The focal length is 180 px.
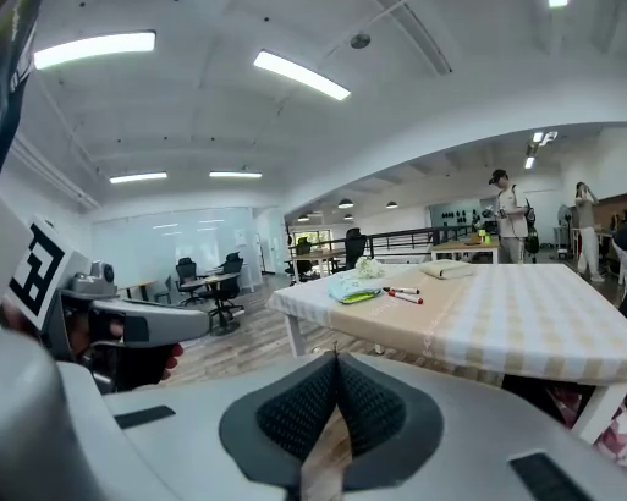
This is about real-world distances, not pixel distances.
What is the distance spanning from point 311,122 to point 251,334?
4.593 m

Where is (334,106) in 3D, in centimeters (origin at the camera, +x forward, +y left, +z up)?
(347.2, -37.6, 313.6)

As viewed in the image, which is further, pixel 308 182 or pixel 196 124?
pixel 308 182

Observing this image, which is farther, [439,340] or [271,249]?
[271,249]

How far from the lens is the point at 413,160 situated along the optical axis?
9.485ft

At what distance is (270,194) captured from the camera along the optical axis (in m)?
6.166

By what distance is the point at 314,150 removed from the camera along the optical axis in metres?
4.828

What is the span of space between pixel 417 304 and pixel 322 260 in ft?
9.540

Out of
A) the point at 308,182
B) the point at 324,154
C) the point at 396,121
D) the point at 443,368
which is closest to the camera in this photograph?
the point at 443,368

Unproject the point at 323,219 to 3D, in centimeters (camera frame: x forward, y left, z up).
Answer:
(634.2, -32.9, 108.0)

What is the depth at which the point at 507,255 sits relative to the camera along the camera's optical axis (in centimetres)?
165.4

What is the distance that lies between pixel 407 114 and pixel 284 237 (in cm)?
490.9

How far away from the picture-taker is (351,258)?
315.1cm

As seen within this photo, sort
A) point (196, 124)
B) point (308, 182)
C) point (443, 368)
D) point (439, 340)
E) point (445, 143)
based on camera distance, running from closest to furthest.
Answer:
point (439, 340)
point (443, 368)
point (445, 143)
point (196, 124)
point (308, 182)

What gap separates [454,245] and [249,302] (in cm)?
400.6

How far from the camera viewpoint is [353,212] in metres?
6.439

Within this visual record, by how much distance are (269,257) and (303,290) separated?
5.582m

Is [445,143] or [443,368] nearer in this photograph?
[443,368]

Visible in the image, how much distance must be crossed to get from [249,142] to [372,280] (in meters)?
5.161

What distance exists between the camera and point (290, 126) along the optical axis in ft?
13.433

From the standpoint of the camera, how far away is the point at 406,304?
0.523 meters

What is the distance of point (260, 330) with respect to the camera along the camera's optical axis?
2476 millimetres

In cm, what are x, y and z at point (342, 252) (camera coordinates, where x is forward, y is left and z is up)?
(357.6, -57.3, -3.5)
